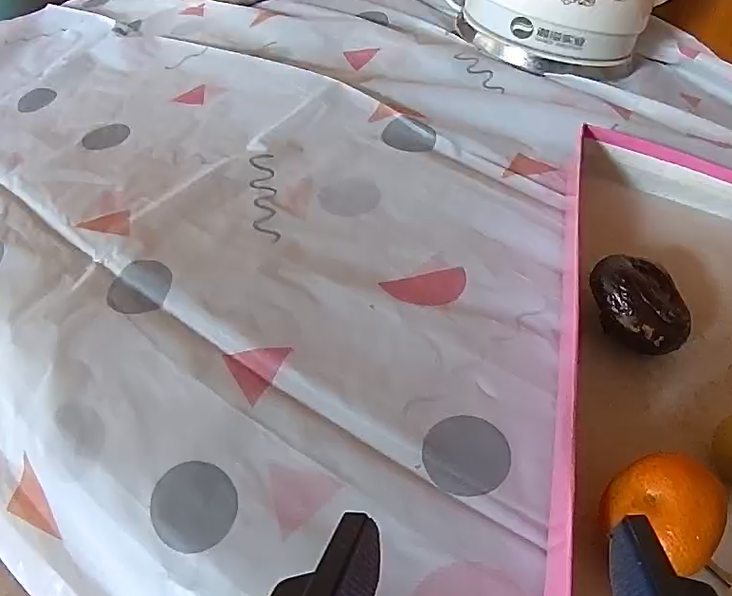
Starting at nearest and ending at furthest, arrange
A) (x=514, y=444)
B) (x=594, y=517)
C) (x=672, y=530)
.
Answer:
(x=672, y=530) → (x=594, y=517) → (x=514, y=444)

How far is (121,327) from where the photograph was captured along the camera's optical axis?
0.22 metres

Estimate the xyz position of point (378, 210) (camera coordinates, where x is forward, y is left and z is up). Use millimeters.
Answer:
(279, -5, 42)

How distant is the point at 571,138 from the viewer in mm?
328

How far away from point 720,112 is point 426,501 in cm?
41.9

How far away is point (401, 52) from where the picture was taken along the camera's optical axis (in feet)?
1.28

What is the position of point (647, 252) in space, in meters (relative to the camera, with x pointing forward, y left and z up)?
(0.265, -0.138, 0.025)

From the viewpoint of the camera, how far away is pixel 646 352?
8.12 inches

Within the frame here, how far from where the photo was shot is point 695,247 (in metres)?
0.27

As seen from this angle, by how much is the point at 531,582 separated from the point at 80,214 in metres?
0.26

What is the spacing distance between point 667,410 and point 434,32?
35.9 centimetres

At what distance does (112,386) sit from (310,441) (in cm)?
8.0

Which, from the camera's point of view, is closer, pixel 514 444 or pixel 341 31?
pixel 514 444

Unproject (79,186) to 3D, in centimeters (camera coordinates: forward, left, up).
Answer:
(28.6, 15.8, 6.3)

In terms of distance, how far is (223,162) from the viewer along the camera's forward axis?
0.30m

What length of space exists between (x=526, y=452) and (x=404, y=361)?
0.185 feet

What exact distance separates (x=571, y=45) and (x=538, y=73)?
3.4 centimetres

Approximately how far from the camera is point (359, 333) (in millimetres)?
224

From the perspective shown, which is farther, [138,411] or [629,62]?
[629,62]

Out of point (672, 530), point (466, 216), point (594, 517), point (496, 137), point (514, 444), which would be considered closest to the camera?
point (672, 530)

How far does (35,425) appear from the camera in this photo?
0.646 feet

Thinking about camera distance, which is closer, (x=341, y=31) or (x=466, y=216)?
(x=466, y=216)

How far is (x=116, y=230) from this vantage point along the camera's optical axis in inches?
10.25
